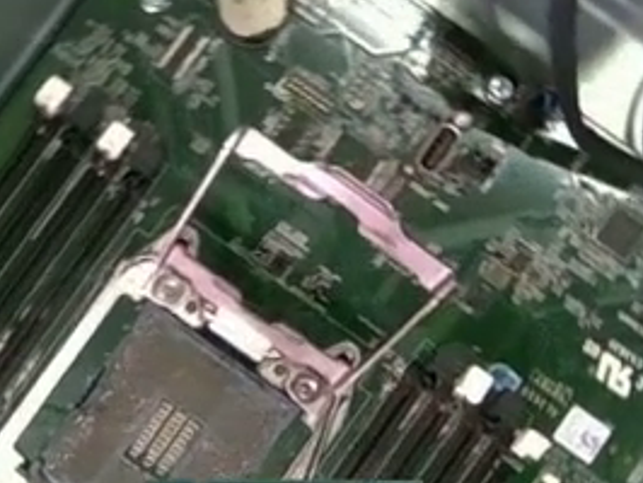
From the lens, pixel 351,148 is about 27.5 cm away.
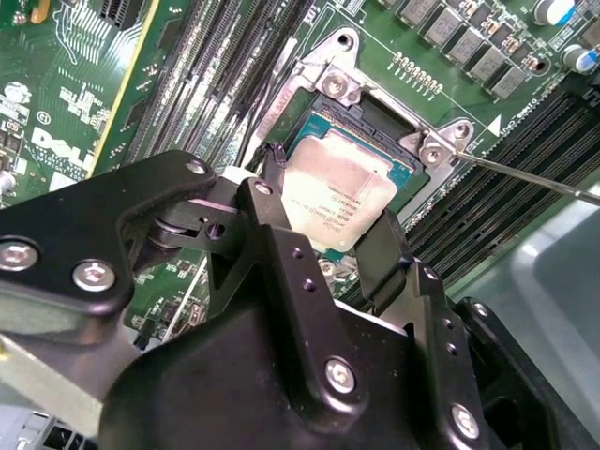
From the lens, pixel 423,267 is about 12.6 cm away.
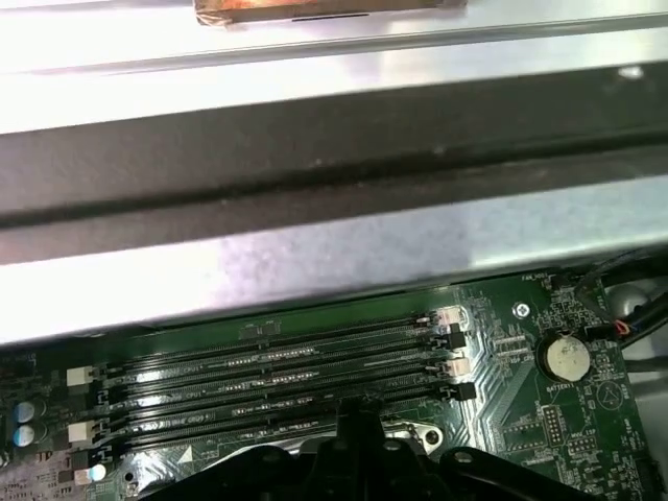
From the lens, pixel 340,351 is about 18.1 cm away.
